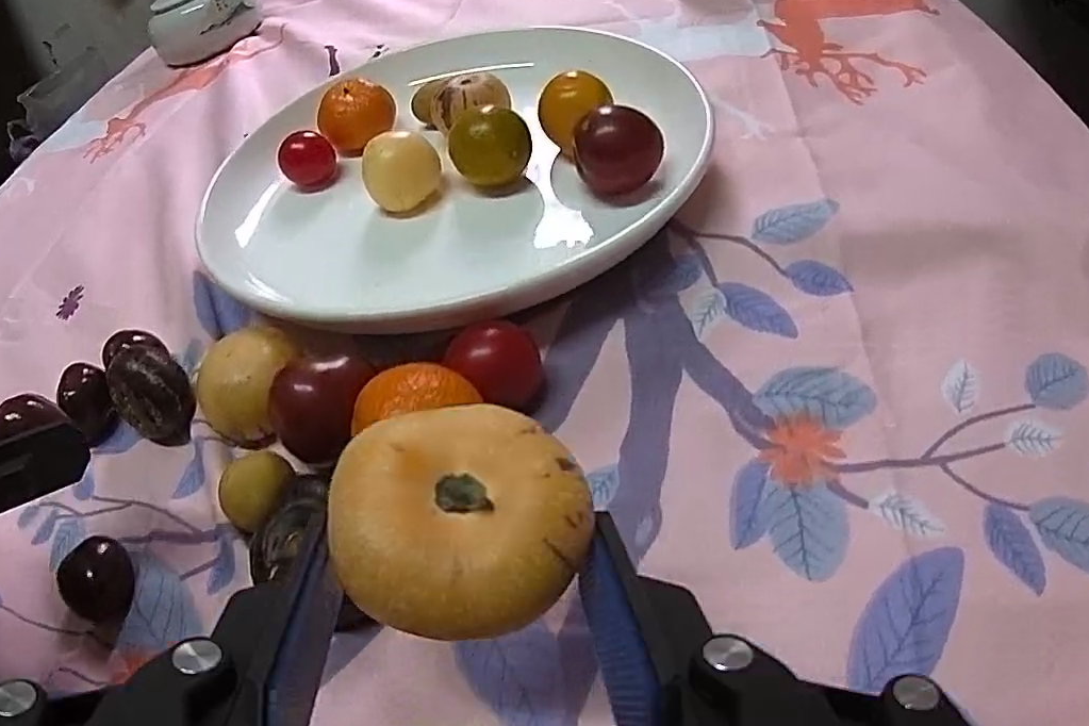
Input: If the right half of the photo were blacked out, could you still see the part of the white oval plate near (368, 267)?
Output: yes
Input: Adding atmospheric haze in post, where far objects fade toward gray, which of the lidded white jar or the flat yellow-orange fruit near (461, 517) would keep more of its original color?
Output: the flat yellow-orange fruit
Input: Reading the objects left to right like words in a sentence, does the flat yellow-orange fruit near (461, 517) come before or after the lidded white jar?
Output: after
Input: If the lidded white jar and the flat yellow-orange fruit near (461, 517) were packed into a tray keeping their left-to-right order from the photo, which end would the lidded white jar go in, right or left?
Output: left
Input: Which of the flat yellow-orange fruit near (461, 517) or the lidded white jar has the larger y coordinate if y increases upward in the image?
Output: the lidded white jar
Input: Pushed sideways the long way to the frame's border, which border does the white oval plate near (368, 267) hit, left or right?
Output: right
